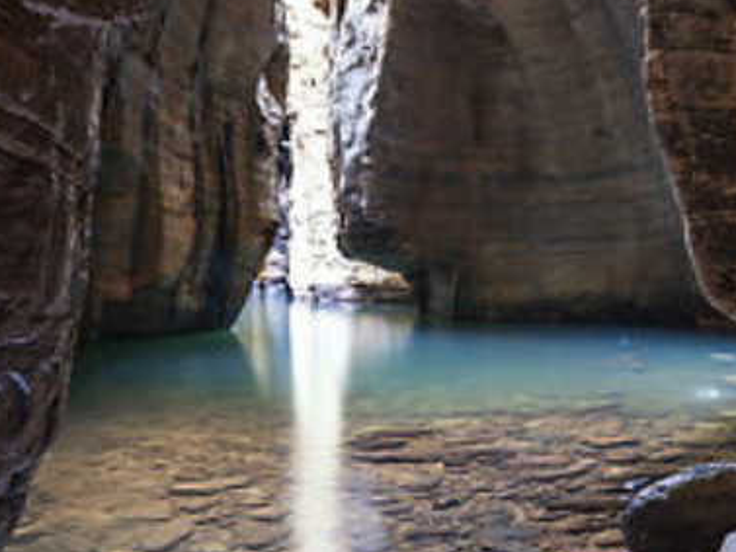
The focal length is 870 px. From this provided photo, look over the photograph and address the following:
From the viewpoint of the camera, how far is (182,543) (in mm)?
5305

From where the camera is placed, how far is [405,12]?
1650 cm

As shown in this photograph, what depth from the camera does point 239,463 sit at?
7236 mm

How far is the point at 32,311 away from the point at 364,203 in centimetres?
1493

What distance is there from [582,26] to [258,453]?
9.85 meters

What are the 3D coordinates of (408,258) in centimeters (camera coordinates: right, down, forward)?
(109, -38, 1893)

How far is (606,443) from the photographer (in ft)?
22.0

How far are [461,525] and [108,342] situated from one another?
548 inches

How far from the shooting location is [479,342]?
15278 millimetres

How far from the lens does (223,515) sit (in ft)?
19.0

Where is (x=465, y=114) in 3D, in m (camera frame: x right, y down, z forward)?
(2.03, -3.14, 16.96)

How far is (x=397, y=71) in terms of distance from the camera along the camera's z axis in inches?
664

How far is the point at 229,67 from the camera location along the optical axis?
18.4 meters

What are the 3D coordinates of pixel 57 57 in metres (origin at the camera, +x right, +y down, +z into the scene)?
(-0.89, -0.69, 3.16)

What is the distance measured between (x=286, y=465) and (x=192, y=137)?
12.0 metres

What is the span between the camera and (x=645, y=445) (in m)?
6.50

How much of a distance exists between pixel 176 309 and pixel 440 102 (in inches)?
259
